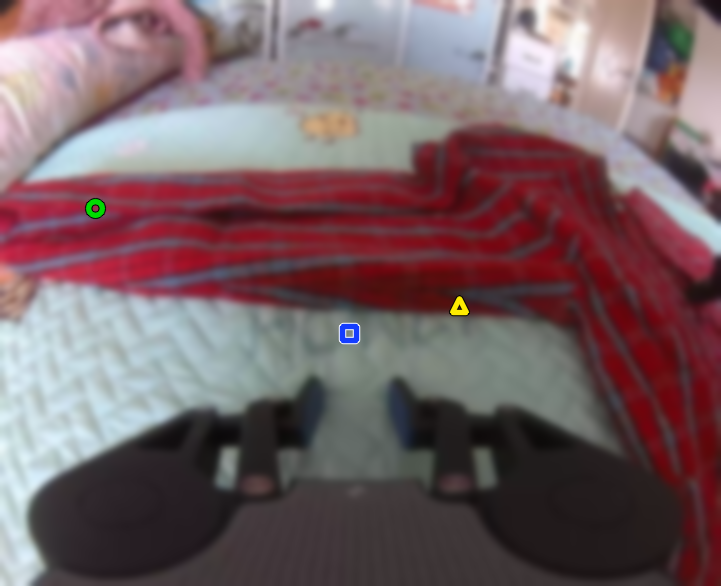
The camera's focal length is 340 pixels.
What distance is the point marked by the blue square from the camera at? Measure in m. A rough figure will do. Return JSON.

{"result_m": 0.17}

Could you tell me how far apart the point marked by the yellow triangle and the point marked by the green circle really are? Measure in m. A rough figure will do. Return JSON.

{"result_m": 0.25}

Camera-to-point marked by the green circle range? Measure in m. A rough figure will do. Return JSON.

{"result_m": 0.17}

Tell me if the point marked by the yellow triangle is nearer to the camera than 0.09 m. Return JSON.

{"result": false}

